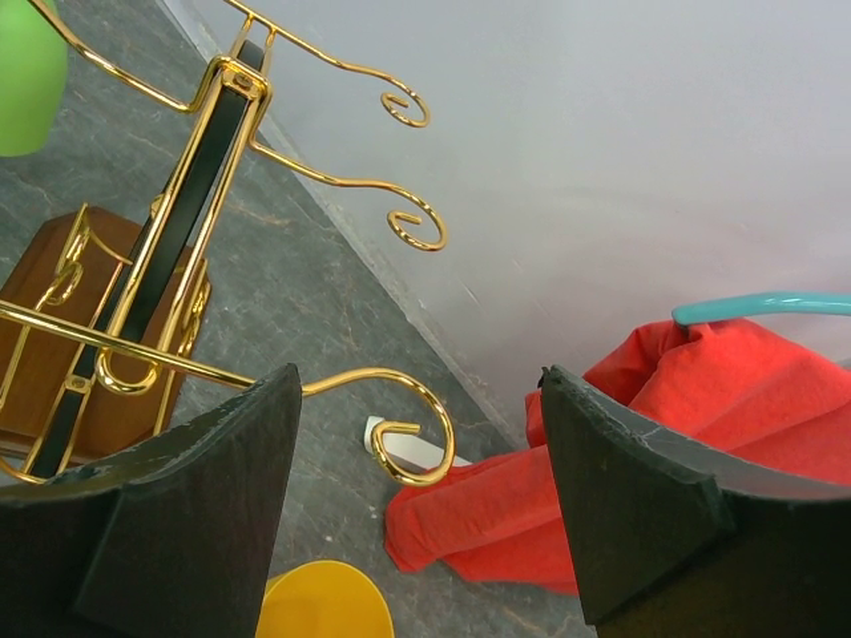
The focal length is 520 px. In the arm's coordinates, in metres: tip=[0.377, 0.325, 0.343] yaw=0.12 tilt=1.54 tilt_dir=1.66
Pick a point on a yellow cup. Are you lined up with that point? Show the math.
Yellow cup: at (326, 598)
Spot straight below the gripper: (128, 568)
Error right in the picture ≈ 0.089 m
Error up in the picture ≈ -0.025 m
Picture right, in the arm's axes = (cos(yaw), sin(yaw)) = (cos(0.12), sin(0.12)) = (0.993, 0.120)
Picture up, in the arm's axes = (-sin(yaw), cos(yaw)) = (-0.120, 0.993)
Move = error right × picture right + error up × picture up = 0.089 × (0.993, 0.120) + (-0.025) × (-0.120, 0.993) = (0.091, -0.014) m
Goal = tip + move = (0.377, 0.325) + (0.091, -0.014) = (0.468, 0.311) m
Length of the move = √(0.091² + (-0.014)²) = 0.092 m
Lined up (within 0.02 m)? 0.092 ≥ 0.02, so no
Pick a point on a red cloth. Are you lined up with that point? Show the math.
Red cloth: at (728, 384)
Spot straight below the gripper: (128, 568)
Error right in the picture ≈ 0.191 m
Error up in the picture ≈ 0.058 m
Picture right, in the arm's axes = (cos(yaw), sin(yaw)) = (cos(0.12), sin(0.12)) = (0.993, 0.120)
Picture up, in the arm's axes = (-sin(yaw), cos(yaw)) = (-0.120, 0.993)
Move = error right × picture right + error up × picture up = 0.191 × (0.993, 0.120) + 0.058 × (-0.120, 0.993) = (0.183, 0.081) m
Goal = tip + move = (0.377, 0.325) + (0.183, 0.081) = (0.560, 0.406) m
Length of the move = √(0.183² + 0.081²) = 0.200 m
Lined up (within 0.02 m)? 0.200 ≥ 0.02, so no
